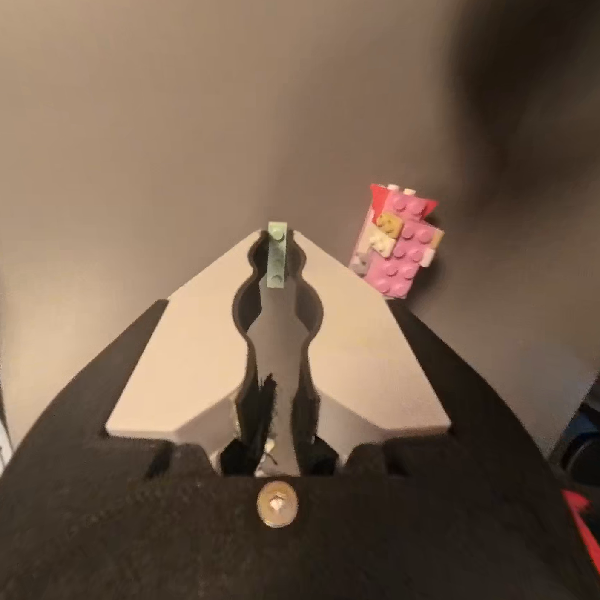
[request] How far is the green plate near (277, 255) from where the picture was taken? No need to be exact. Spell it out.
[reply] six inches
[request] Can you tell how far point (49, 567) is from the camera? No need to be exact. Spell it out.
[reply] two inches
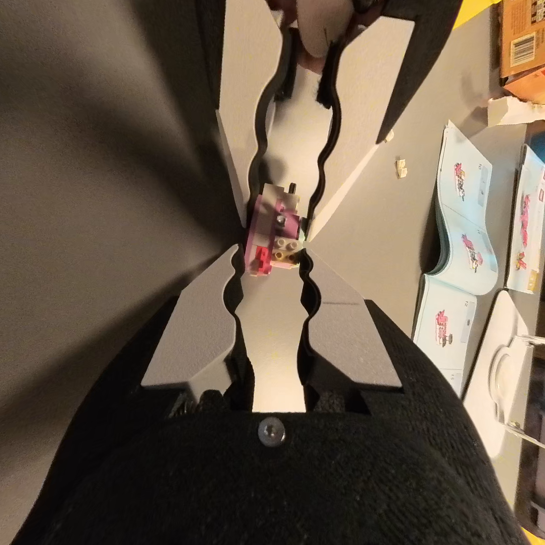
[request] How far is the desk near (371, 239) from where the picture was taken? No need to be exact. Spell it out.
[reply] nine inches
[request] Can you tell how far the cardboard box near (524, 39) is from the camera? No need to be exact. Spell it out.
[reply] twelve inches
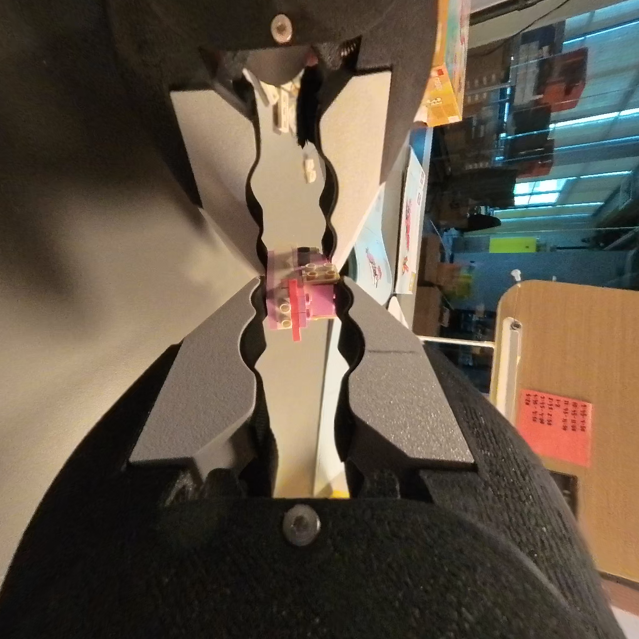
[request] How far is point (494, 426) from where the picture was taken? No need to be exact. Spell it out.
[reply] three inches
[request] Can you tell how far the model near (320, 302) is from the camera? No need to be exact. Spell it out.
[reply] five inches
